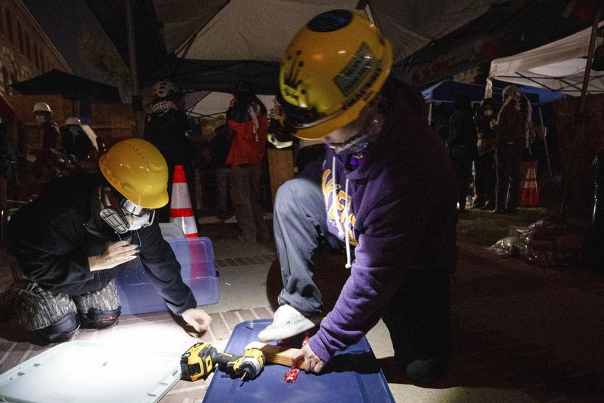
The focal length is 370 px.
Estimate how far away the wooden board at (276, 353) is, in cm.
173.4
